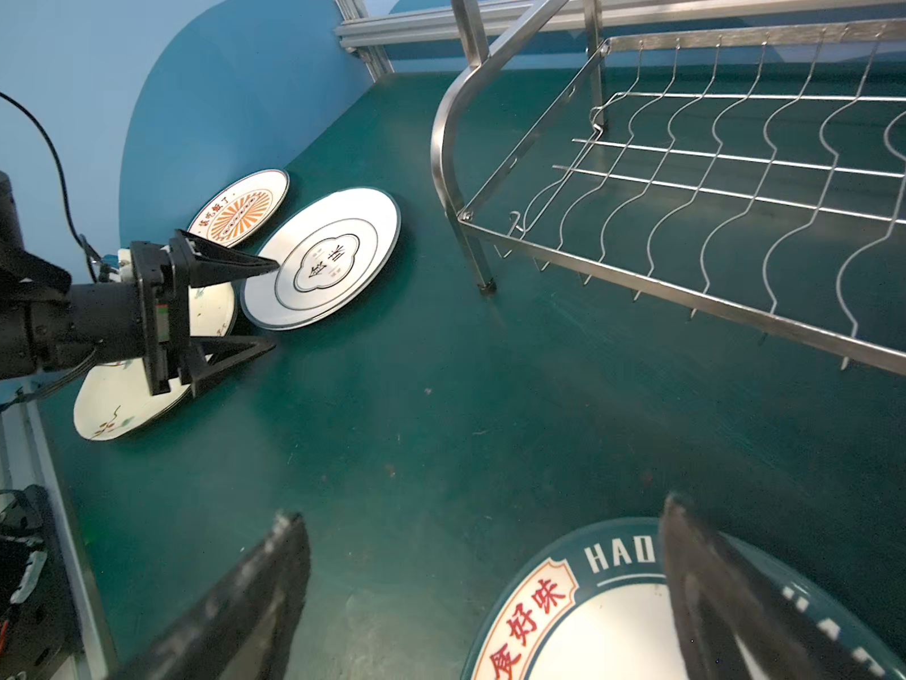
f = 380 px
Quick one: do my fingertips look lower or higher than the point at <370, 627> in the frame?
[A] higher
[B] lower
[A]

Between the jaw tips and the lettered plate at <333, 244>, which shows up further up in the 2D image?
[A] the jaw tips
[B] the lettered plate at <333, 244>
[B]

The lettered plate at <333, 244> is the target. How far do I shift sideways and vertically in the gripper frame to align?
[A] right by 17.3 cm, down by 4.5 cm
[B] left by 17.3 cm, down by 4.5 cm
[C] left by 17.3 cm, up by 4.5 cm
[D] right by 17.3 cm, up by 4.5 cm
[B]

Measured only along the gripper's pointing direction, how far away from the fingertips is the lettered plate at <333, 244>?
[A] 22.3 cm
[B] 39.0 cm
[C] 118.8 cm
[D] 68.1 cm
[B]

